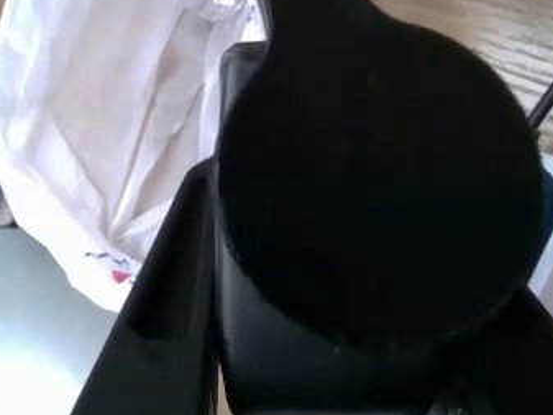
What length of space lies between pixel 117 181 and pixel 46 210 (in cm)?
7.5

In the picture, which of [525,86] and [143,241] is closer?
[525,86]

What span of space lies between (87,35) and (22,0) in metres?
0.044

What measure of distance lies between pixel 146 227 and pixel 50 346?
166.5 cm

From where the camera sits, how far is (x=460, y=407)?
8.0 centimetres

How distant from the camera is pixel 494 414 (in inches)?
2.80

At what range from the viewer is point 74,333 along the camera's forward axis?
1708 millimetres

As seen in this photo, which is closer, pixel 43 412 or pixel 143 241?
pixel 143 241

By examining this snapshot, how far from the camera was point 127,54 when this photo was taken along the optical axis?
1.200 feet

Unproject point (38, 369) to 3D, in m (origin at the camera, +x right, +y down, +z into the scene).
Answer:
(-0.816, 0.557, 1.810)

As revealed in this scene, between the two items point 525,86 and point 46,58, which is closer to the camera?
point 525,86

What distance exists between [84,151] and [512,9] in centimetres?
28.1

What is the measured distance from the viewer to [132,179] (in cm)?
35.6

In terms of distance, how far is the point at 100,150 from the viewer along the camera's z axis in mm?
372

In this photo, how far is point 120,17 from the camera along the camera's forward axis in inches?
14.02

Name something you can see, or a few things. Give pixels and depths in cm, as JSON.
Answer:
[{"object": "bag", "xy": [107, 123], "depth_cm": 37.1}]

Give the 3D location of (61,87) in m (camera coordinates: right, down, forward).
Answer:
(-0.148, -0.083, 0.363)

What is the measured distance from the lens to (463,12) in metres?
0.239
